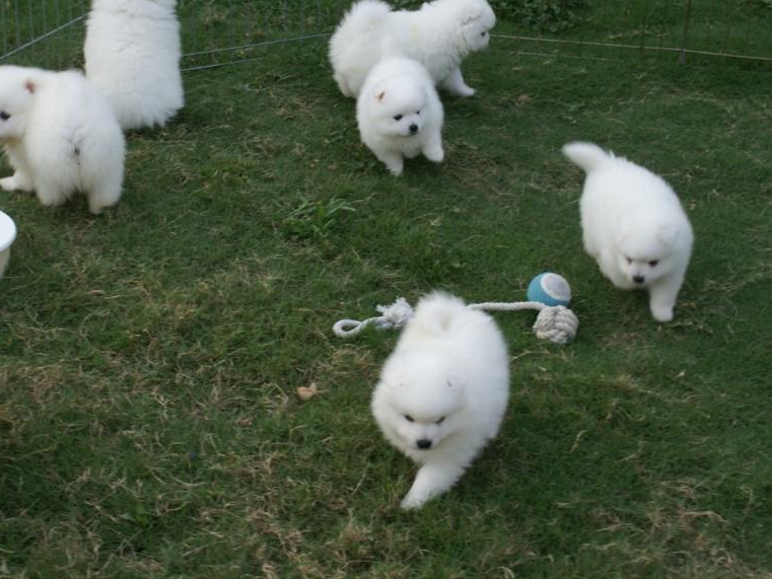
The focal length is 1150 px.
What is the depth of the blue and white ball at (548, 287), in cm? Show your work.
Edge pixels: (526, 289), (571, 290)
Actual span ≈ 14.8 cm
Apparent span = √((571 − 526)² + (290 − 289)²) = 45 px
Depth = focal length × actual span ÷ apparent span = 1150 × 14.8 ÷ 45 = 378.2 cm
